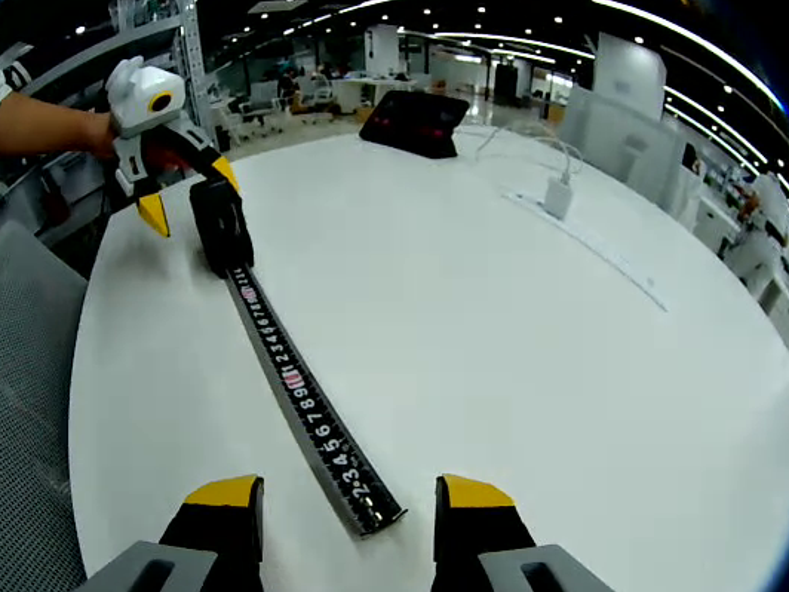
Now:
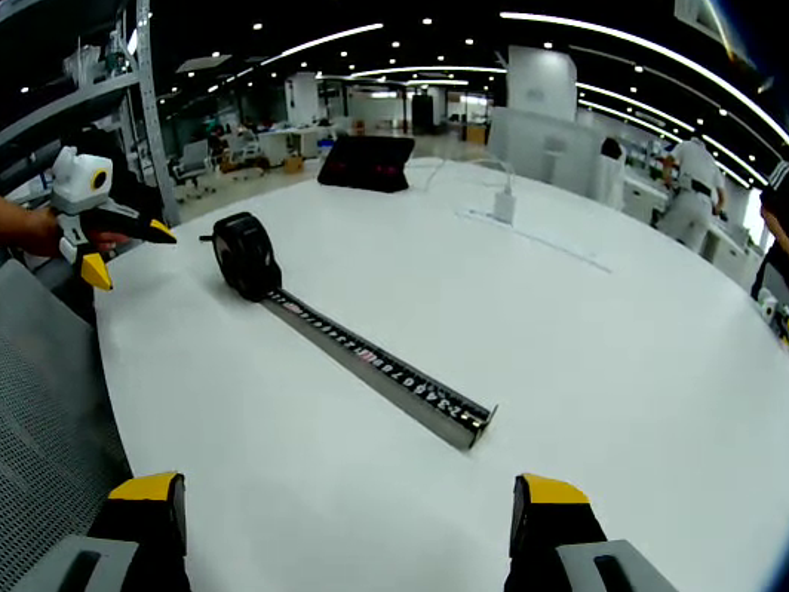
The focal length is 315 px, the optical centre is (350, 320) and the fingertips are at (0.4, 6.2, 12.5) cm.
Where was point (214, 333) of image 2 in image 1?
[173, 309]
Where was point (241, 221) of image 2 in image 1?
[218, 185]
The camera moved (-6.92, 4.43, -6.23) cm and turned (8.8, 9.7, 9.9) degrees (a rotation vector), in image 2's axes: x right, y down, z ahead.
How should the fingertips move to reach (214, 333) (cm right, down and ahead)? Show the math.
In image 1: (173, 309)
Lens distortion: too large to triangulate
Depth ≈ 28.6 cm
Right of the camera ≈ -13.2 cm
Down from the camera ≈ 1.2 cm
Offset = (right, down, depth) − fingertips = (-13.2, 1.2, 28.6) − (0.4, 6.2, 12.5) = (-13.6, -5.0, 16.1) cm
Between the fingers? no
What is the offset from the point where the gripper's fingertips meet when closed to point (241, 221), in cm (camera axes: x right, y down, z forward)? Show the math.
In image 1: (218, 185)
Lens distortion: too large to triangulate
Depth ≈ 29.9 cm
Right of the camera ≈ -11.2 cm
Down from the camera ≈ -10.2 cm
Offset = (right, down, depth) − fingertips = (-11.2, -10.2, 29.9) − (0.4, 6.2, 12.5) = (-11.6, -16.4, 17.4) cm
Between the fingers? no
